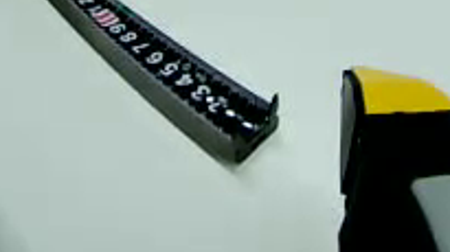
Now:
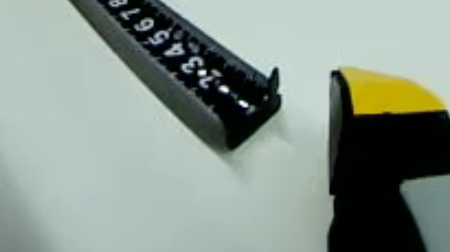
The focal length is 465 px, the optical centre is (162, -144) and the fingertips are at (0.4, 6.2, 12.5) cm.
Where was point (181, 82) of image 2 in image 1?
[192, 107]
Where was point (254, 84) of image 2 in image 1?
[256, 108]
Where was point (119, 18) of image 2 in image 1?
[131, 52]
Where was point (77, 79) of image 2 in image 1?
[94, 106]
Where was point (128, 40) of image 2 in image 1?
[141, 72]
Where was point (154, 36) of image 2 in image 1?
[165, 68]
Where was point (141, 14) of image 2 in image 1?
[151, 48]
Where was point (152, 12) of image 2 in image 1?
[161, 46]
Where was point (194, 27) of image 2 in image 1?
[200, 60]
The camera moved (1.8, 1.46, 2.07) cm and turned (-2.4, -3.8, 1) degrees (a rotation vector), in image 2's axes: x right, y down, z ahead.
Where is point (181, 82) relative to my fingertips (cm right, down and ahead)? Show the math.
Match in image 1: (192, 107)
Lens distortion: too large to triangulate
Depth by eye ≈ 14.5 cm
Right of the camera ≈ 0.6 cm
Down from the camera ≈ 7.7 cm
From the fingertips = (right, down, depth) − fingertips = (0.6, 7.7, 14.5) − (0.4, 6.2, 12.5) = (0.2, 1.5, 2.0) cm
Would the fingertips close on that exact spot? no
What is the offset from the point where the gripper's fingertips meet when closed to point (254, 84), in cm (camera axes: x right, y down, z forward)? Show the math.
Match in image 1: (256, 108)
Lens distortion: too large to triangulate
Depth by eye ≈ 13.6 cm
Right of the camera ≈ 3.0 cm
Down from the camera ≈ 7.4 cm
From the fingertips = (right, down, depth) − fingertips = (3.0, 7.4, 13.6) − (0.4, 6.2, 12.5) = (2.6, 1.2, 1.1) cm
Would the fingertips close on that exact spot? maybe
